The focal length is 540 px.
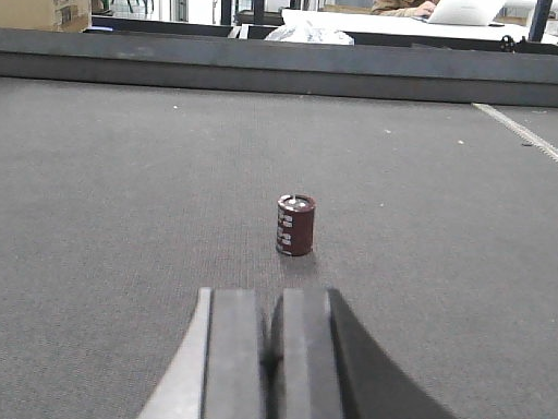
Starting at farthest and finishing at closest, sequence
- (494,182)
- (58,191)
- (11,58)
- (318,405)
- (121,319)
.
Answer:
(11,58) > (494,182) > (58,191) > (121,319) > (318,405)

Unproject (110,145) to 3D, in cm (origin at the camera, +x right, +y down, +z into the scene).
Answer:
(-19.9, -7.5, 62.9)

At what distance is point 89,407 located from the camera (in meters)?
0.290

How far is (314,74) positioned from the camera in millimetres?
879

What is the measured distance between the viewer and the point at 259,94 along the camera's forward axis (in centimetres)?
88.0

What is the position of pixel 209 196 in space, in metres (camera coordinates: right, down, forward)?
(-0.068, -0.012, 0.524)

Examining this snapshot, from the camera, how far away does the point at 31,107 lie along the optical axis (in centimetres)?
73.5

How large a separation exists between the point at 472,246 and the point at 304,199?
0.156 metres

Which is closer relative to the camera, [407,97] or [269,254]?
[269,254]

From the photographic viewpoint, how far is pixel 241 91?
88.6 cm

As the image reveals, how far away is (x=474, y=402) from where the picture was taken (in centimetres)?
31.5

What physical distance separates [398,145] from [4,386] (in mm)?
532

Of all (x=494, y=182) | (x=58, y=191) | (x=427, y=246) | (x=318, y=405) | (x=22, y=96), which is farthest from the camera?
(x=22, y=96)

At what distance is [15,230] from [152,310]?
162 mm

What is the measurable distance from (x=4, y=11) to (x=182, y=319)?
737 millimetres

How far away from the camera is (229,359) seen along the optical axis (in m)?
0.090

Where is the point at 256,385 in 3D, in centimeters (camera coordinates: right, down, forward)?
(-0.3, 2.7, 8.5)

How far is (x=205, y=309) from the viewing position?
0.334ft

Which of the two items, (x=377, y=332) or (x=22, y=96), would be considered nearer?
(x=377, y=332)

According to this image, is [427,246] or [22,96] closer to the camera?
[427,246]

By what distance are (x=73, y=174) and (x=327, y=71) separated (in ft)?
1.561

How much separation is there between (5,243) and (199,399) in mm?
399

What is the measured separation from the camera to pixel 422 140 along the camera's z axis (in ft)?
2.365
